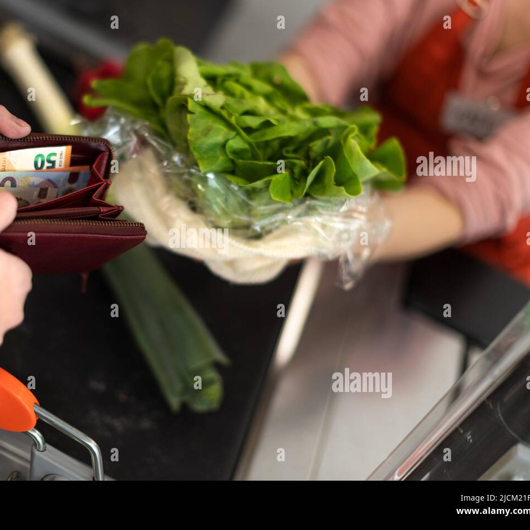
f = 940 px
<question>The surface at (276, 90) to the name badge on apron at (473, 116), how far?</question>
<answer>36.5 cm</answer>
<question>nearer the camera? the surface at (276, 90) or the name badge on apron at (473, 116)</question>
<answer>the surface at (276, 90)</answer>
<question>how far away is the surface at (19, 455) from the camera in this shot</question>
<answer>62.6 cm</answer>
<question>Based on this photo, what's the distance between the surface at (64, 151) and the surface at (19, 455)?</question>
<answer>20.6 cm</answer>
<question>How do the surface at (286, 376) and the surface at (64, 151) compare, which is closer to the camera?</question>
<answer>the surface at (64, 151)</answer>
